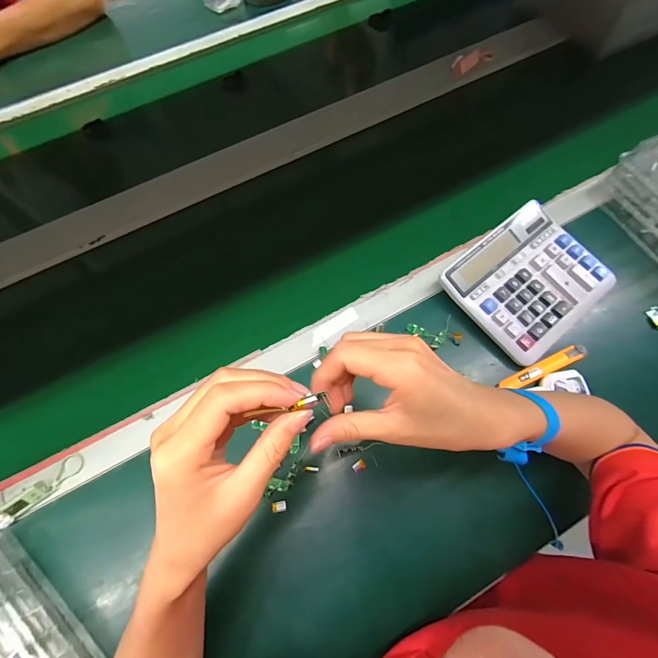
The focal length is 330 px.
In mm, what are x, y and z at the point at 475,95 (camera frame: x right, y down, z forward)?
(374, -597, 853)

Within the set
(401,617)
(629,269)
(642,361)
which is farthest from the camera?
(629,269)

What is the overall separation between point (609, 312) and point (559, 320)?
0.290 feet

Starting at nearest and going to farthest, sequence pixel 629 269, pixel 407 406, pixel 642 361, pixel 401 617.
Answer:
1. pixel 407 406
2. pixel 401 617
3. pixel 642 361
4. pixel 629 269

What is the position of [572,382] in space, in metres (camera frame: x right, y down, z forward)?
(0.285, 0.062, 0.389)

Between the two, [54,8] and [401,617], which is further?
[54,8]

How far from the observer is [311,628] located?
331mm

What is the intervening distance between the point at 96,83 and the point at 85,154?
22.2cm

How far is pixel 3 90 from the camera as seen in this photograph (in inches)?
28.82

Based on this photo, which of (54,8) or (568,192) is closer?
(568,192)

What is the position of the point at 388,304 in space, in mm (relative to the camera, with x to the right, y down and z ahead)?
(81, -34, 457)

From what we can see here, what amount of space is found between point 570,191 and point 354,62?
3.330ft

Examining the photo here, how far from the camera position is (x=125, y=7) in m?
0.779

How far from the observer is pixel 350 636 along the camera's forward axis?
1.073ft

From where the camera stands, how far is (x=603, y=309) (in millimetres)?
440

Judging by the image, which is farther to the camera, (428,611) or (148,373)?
(148,373)

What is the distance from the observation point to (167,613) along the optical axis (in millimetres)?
203

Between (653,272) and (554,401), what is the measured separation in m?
0.318

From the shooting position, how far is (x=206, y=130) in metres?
0.976

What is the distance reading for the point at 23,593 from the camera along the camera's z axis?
13.04 inches

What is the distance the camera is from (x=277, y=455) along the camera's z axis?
0.613ft

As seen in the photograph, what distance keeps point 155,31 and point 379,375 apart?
3.483ft

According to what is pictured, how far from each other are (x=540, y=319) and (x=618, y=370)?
14.1cm
